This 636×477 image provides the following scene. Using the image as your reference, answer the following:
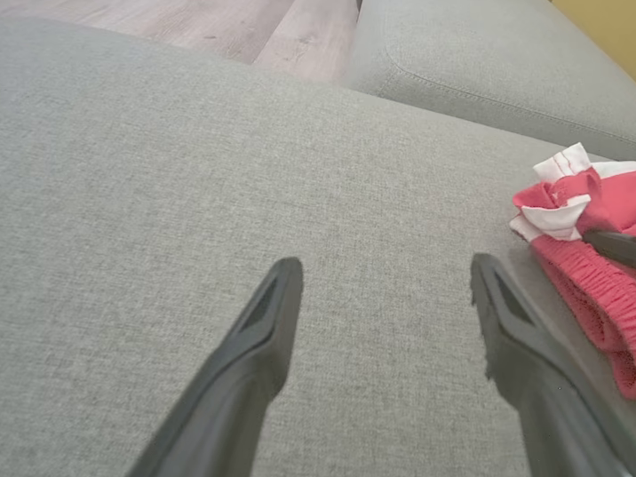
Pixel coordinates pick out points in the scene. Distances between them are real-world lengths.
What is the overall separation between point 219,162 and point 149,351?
12.7cm

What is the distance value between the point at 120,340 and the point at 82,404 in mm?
26

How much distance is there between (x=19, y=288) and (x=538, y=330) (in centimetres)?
19.9

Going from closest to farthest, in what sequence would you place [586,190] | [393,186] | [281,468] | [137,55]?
[281,468], [586,190], [393,186], [137,55]

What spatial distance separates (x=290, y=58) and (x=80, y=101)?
45.87 inches

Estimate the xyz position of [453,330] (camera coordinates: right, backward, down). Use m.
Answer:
(0.066, -0.205, 0.045)

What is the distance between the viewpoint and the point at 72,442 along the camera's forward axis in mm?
156

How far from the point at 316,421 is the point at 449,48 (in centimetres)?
60.9

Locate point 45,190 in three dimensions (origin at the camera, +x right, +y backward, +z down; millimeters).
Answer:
(-133, -233, -24)

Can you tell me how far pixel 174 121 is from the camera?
0.978 feet

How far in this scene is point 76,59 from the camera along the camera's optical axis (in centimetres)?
34.4

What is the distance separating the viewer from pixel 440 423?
0.17 metres

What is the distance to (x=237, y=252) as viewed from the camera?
0.22m

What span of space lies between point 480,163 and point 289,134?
15.0 cm

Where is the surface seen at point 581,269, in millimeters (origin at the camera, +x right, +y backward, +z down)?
(138, -210, 17)

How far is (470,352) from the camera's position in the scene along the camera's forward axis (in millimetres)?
198

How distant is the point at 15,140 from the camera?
259 millimetres

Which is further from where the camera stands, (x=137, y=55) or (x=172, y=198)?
(x=137, y=55)

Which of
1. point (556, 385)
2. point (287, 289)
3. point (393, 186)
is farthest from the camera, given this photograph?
point (393, 186)

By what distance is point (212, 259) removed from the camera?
0.21 meters

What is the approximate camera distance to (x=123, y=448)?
15.6 centimetres

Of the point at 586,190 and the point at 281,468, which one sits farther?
the point at 586,190

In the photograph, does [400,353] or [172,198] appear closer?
[400,353]
